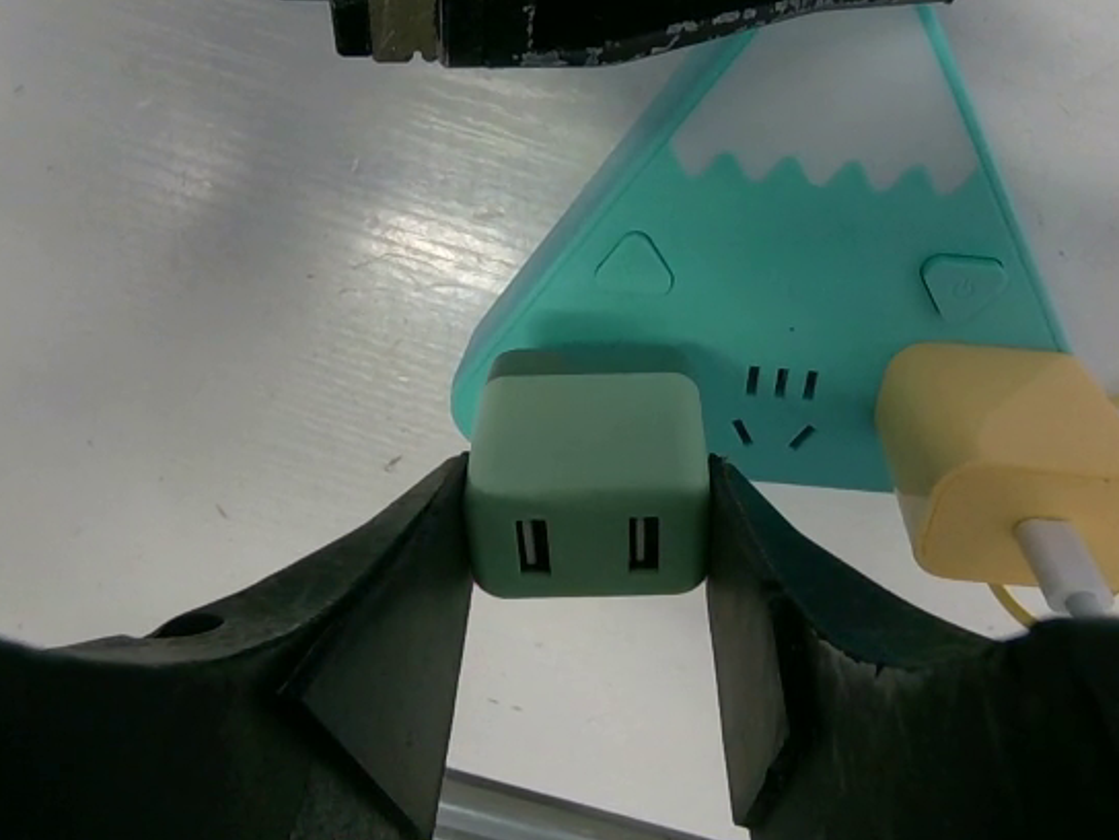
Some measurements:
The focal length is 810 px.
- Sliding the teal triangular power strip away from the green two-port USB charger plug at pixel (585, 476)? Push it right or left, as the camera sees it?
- right
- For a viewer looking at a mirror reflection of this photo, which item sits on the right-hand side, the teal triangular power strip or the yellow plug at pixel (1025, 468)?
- the teal triangular power strip
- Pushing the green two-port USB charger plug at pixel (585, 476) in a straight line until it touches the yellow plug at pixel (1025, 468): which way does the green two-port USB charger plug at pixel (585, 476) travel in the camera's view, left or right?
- right
